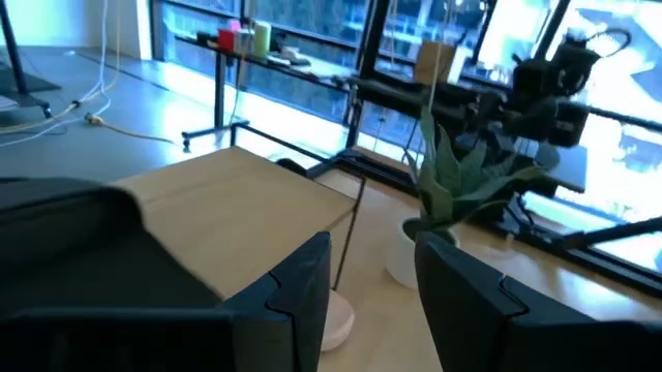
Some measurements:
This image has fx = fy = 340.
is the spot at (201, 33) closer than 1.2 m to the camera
No.

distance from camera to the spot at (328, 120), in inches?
Approximately 145.9 in.

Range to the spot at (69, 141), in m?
It's about 2.338 m away.

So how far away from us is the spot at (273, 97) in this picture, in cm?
The spot at (273, 97) sits about 385.4 cm away.

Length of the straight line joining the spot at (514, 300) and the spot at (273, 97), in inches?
Approximately 157.8 in.

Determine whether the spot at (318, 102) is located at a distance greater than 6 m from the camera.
No.

